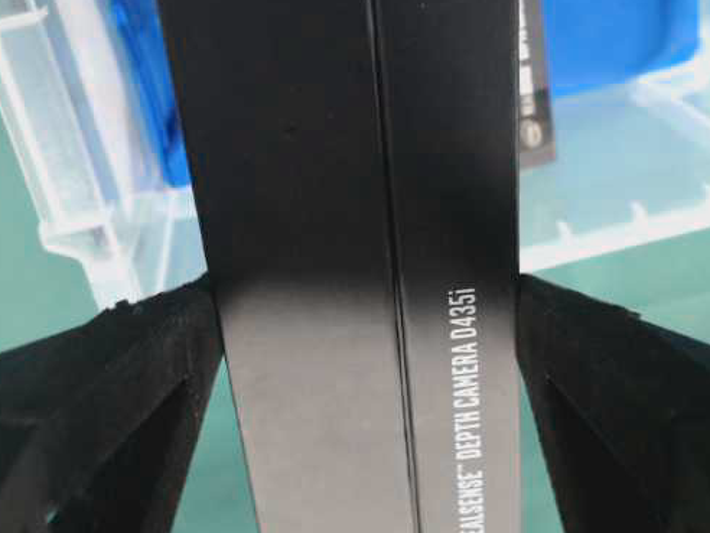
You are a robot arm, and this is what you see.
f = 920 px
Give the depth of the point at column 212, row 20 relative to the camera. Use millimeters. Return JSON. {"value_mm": 131}
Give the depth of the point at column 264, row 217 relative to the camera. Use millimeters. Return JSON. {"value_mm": 147}
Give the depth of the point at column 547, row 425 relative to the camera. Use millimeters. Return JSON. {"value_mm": 144}
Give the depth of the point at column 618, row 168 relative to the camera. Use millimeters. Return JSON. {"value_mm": 395}
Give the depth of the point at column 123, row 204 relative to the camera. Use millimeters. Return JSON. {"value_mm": 342}
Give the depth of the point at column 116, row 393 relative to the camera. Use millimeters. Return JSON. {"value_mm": 111}
